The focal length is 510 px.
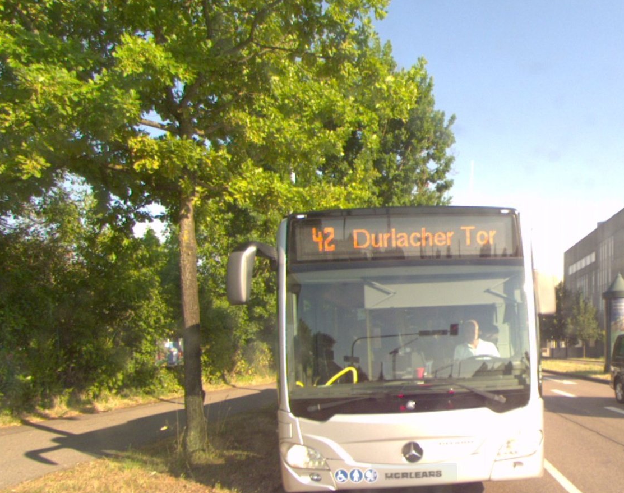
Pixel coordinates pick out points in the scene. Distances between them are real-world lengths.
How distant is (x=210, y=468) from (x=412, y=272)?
3.85m

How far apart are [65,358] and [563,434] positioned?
11.3 meters

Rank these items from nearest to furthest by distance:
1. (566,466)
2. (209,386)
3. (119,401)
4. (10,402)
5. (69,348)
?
(566,466)
(10,402)
(69,348)
(119,401)
(209,386)

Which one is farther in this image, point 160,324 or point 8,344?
point 160,324

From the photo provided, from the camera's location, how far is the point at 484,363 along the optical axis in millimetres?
5227

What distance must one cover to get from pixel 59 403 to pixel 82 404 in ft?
2.77

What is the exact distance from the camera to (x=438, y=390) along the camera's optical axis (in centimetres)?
451

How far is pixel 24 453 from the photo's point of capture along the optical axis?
350 inches

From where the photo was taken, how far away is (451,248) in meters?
4.71

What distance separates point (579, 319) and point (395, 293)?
73.3 meters

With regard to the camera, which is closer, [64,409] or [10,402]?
[10,402]

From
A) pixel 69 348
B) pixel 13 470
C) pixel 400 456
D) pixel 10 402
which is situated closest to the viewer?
pixel 400 456

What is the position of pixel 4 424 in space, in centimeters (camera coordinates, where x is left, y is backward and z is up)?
(543, -1115, -341)

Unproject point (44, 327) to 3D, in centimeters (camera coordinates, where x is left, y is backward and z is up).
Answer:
(518, -1257, -181)

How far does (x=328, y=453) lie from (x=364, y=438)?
0.36m

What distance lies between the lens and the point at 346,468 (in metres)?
4.27

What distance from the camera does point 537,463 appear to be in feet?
13.1

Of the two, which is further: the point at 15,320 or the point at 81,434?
the point at 15,320

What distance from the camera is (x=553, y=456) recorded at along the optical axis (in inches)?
262

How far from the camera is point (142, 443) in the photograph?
30.9 feet

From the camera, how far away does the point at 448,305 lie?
4709 mm

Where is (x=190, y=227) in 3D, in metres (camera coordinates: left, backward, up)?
(1.38, -7.50, 0.19)

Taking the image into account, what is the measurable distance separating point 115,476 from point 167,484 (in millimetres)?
1087
